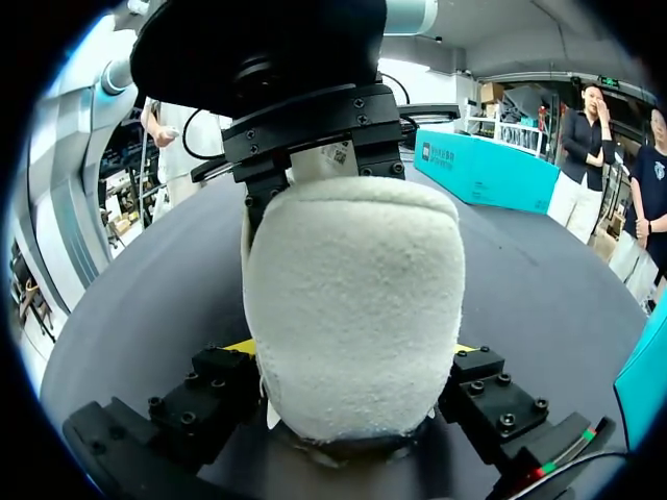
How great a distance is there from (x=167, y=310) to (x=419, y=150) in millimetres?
734

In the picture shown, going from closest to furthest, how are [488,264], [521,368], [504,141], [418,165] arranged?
[521,368] → [488,264] → [418,165] → [504,141]

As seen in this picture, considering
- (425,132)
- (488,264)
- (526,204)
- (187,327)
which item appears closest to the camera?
(187,327)

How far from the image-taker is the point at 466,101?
3.388 metres

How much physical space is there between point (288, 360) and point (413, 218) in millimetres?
52

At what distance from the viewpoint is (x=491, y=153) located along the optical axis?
0.331 metres

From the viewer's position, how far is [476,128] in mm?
3485

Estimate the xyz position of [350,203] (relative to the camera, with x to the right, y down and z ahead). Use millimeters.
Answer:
(0, -14, 55)

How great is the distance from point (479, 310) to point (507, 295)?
49mm

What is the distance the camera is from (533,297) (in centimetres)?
17.4

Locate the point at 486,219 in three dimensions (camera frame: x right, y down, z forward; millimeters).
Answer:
(248, -68, 339)

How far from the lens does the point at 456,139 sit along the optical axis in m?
0.392

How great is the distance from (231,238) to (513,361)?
337 mm

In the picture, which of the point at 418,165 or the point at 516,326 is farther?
the point at 418,165

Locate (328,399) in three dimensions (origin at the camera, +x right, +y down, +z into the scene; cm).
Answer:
(-0.6, 4.1, 5.3)

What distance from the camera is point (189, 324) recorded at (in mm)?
144

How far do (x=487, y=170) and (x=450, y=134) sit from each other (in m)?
0.131

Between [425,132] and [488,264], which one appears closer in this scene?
[488,264]

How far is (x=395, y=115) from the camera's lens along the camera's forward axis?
0.074m

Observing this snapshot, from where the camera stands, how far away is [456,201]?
405 mm

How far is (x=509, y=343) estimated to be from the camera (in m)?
0.133

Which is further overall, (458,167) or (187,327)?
(458,167)

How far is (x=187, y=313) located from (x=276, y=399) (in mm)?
157
